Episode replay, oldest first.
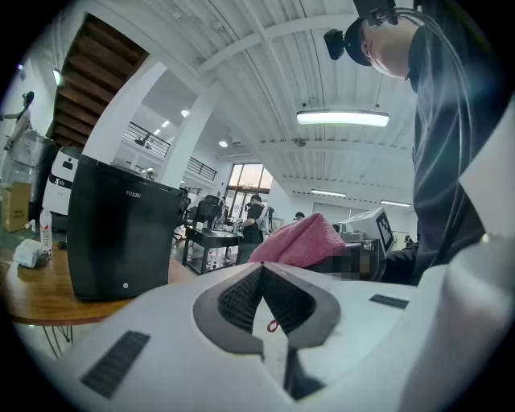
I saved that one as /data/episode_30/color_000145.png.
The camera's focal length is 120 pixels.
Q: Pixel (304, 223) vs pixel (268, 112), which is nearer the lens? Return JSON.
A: {"estimate": "pixel (304, 223)"}
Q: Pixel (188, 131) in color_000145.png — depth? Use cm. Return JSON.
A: {"estimate_cm": 117.9}
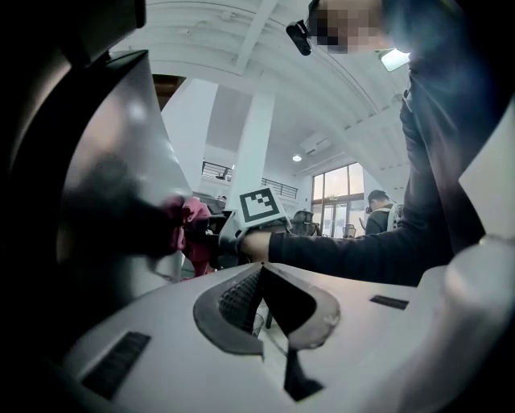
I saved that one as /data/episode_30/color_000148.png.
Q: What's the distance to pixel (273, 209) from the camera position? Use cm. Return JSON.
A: {"estimate_cm": 16.9}
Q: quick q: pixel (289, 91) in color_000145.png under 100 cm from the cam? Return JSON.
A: {"estimate": false}
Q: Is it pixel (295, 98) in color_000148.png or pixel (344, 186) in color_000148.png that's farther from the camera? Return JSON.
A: {"estimate": "pixel (344, 186) in color_000148.png"}
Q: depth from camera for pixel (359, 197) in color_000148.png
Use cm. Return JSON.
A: {"estimate_cm": 451.2}
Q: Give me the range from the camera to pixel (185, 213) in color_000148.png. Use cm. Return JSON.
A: {"estimate_cm": 18.7}
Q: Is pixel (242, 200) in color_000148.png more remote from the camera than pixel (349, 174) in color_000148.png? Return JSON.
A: {"estimate": false}
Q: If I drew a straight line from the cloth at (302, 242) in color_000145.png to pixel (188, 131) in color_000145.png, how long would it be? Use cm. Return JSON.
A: {"estimate_cm": 163.6}
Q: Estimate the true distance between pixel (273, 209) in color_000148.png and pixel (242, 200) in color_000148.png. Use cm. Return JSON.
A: {"estimate_cm": 5.2}
